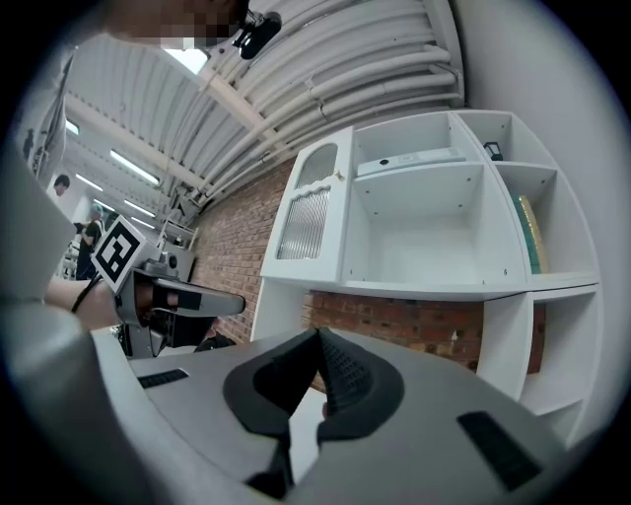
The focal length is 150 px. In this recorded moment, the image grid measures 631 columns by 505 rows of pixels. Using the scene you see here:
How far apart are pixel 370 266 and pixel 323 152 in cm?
53.6

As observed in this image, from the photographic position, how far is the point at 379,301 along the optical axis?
58.4 cm

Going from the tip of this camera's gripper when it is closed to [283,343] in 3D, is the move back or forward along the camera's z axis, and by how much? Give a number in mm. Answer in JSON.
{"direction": "back", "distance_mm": 26}

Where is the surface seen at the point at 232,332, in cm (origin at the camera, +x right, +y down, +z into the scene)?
(-71.6, 68.2, 105.2)

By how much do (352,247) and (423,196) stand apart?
306mm

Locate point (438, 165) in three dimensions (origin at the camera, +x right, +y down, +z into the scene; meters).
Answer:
(0.327, -0.234, 0.308)

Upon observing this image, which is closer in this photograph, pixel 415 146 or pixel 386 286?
pixel 386 286

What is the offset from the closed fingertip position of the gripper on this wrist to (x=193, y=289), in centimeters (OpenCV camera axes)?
(-12.0, -1.4, 1.8)

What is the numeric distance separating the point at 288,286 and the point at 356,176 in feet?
1.639

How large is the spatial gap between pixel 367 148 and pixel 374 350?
78.1 centimetres

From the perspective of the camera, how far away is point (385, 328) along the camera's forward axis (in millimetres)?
532

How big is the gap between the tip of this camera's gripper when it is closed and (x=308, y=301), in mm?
697

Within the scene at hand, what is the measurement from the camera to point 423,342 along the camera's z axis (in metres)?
0.439

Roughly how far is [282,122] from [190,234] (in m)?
2.988

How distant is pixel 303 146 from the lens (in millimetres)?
1338

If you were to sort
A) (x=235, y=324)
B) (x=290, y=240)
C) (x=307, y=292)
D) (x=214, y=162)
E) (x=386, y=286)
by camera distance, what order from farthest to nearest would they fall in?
(x=214, y=162) > (x=235, y=324) > (x=307, y=292) > (x=290, y=240) > (x=386, y=286)

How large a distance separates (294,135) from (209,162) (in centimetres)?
204.4

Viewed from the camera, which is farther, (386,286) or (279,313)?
(279,313)

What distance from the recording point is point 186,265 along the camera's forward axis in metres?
2.057

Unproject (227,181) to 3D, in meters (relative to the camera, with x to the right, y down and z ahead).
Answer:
(-1.414, -1.073, 1.993)

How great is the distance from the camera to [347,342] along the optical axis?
85mm

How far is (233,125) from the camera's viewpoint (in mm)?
1470

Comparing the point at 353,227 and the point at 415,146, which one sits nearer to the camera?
the point at 353,227

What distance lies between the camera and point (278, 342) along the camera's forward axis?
0.266 feet

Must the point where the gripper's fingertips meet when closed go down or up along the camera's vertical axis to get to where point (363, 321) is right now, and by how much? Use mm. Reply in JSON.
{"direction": "down", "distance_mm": 247}

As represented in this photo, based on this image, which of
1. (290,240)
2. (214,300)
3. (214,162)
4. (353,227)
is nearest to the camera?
(214,300)

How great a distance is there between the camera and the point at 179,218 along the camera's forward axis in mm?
3159
